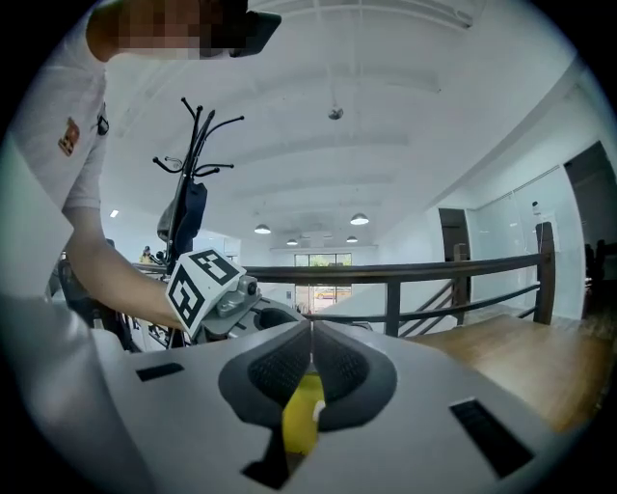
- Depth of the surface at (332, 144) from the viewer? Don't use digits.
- Two hundred ninety-six centimetres
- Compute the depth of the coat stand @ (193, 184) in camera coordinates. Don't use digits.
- Forty-six centimetres
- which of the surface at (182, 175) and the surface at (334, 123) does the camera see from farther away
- The surface at (334, 123)
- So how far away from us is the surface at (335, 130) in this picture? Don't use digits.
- Two hundred sixty-one centimetres
